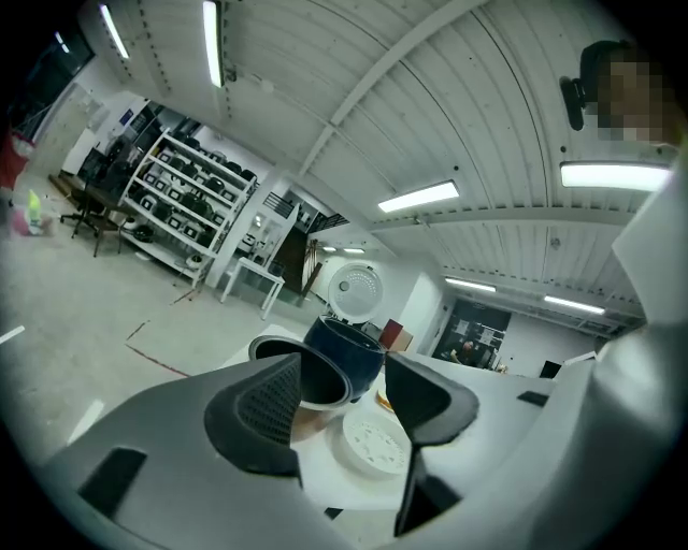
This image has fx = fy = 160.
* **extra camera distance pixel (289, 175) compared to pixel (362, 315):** 2.10m
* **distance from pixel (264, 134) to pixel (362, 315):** 3.52m
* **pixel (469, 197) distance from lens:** 1.69m
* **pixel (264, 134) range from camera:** 2.26m
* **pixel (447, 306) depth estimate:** 4.29m
